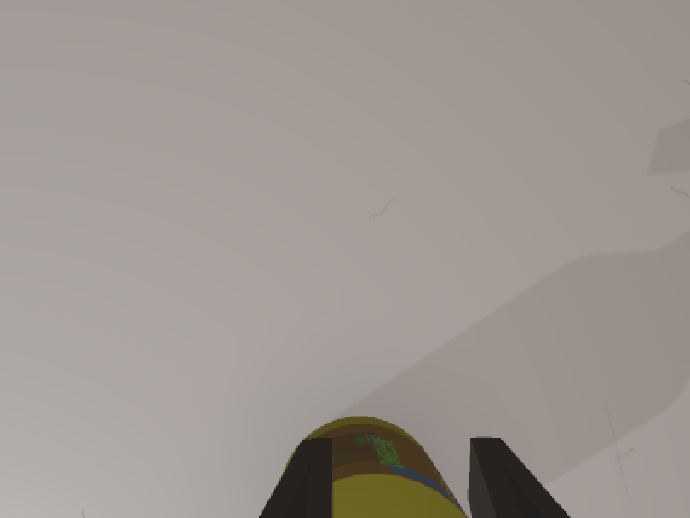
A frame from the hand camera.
**Using depth, how far is the point at <440, 19> from the point at <534, 123>, in centimeters? Tell me briefly.**
Around 5.1 cm.

**Using depth, how far is the point at <387, 17> from the point at <668, 513>, in centimeters? Tell me briefly.**
Around 19.6 cm.

**Using depth, how far is the point at <373, 94> from the point at <215, 385>, in centimeters? Tell me briefly.**
Around 11.6 cm.

**Guess how far the point at <433, 392> is from the lens. In centimeters, please. Tell me briefly.**
25.7 cm from the camera.

**Need depth of the point at <373, 94> from the camera. In centimeters, please. Tell me briefly.**
26.1 cm or so.

**What distance separates the point at <668, 513> from the camera, in centimeters? Tell me briefly.**
Somewhere near 25.7 cm.

**Estimate depth: the point at <215, 385>. In centimeters, please. Tell me briefly.**
Depth: 25.5 cm.

